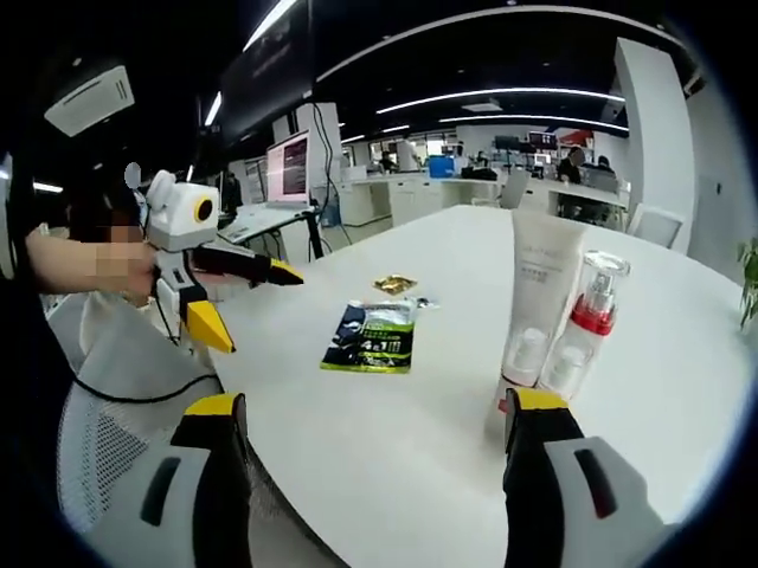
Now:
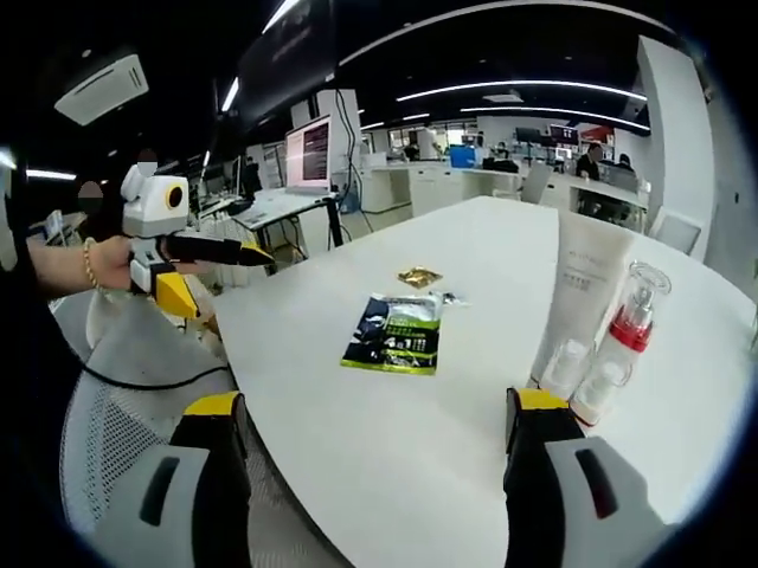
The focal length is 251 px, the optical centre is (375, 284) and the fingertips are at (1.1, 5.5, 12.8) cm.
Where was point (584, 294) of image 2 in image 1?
[541, 285]
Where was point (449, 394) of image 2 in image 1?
[425, 392]
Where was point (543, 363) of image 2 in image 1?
[507, 353]
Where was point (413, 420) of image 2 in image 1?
[391, 417]
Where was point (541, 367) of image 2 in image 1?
[506, 356]
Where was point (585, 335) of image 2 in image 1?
[546, 323]
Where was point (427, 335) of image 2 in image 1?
[402, 337]
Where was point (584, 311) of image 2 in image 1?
[544, 302]
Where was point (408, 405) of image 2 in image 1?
[385, 403]
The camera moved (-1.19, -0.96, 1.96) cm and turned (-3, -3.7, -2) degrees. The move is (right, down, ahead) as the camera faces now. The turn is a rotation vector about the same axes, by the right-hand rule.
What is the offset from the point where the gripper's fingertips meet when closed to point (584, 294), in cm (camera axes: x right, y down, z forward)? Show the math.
In image 1: (541, 285)
Lens distortion: too large to triangulate
Estimated depth ≈ 13.6 cm
Right of the camera ≈ 15.3 cm
Down from the camera ≈ 0.7 cm
From the fingertips = (right, down, depth) - fingertips = (15.3, 0.7, 13.6) - (1.1, 5.5, 12.8) = (14.2, -4.8, 0.8) cm
Between the fingers? no
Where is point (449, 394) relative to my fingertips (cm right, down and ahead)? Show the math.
In image 1: (425, 392)
Lens distortion: too large to triangulate
Estimated depth ≈ 24.0 cm
Right of the camera ≈ 7.8 cm
Down from the camera ≈ 11.7 cm
From the fingertips = (right, down, depth) - fingertips = (7.8, 11.7, 24.0) - (1.1, 5.5, 12.8) = (6.7, 6.2, 11.2) cm
Between the fingers? no
